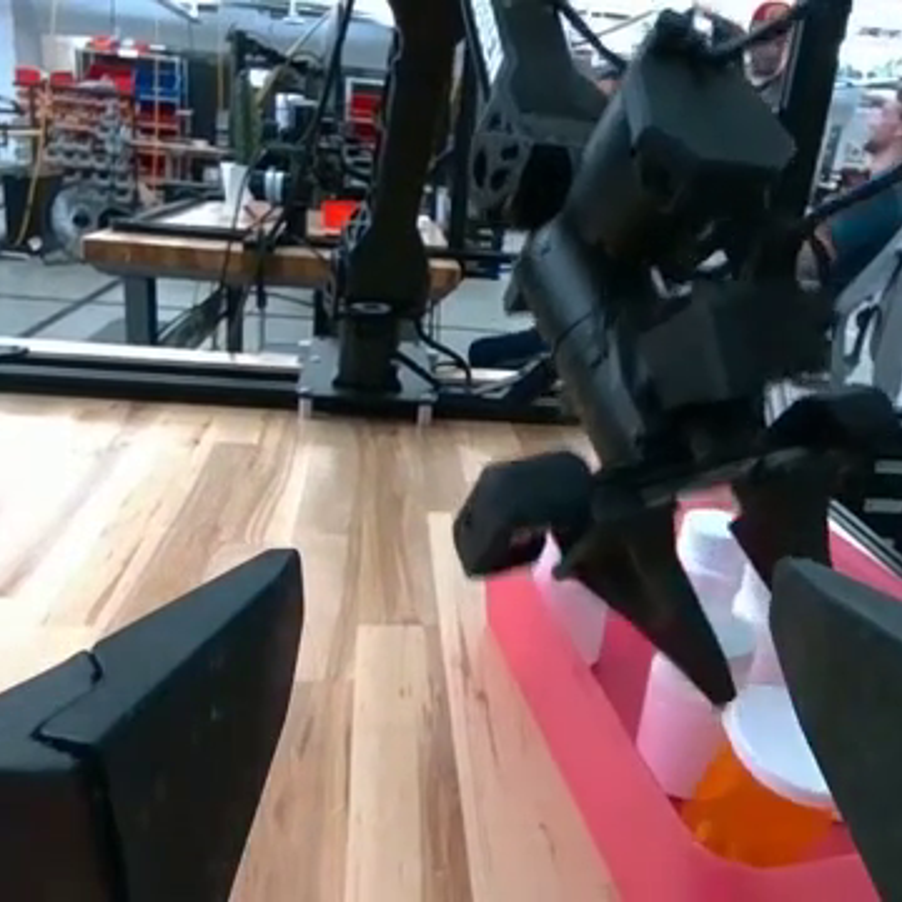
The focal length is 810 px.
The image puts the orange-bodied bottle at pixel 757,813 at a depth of 0.27 m.
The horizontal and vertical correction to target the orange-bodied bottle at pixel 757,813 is 0.08 m right and 0.15 m down.
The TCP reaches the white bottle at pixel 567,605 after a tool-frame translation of 0.03 m right, 0.13 m down and 0.23 m forward.
